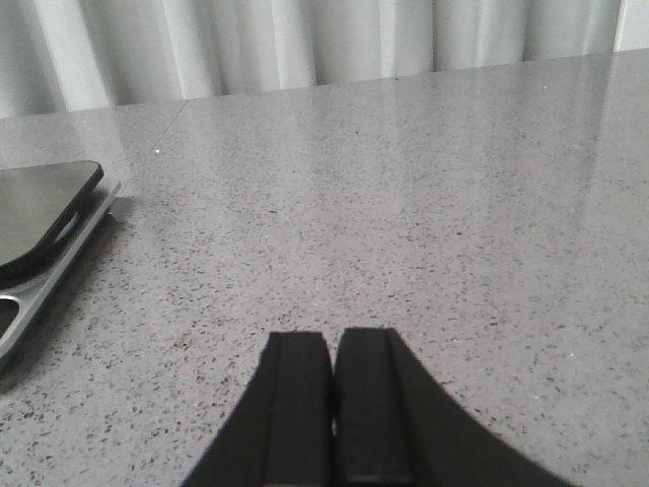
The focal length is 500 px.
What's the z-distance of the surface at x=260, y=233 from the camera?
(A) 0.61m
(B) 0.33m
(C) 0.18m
B
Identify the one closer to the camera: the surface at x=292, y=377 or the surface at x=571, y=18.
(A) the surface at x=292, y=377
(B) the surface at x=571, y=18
A
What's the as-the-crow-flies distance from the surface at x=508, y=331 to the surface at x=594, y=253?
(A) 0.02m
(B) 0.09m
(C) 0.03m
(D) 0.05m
B
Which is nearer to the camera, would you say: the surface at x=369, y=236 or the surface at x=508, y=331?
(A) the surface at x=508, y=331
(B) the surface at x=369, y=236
A
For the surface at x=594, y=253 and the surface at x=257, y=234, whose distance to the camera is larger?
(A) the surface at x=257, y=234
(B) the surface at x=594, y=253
A
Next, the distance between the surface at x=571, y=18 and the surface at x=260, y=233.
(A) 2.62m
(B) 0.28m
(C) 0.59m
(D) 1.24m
C
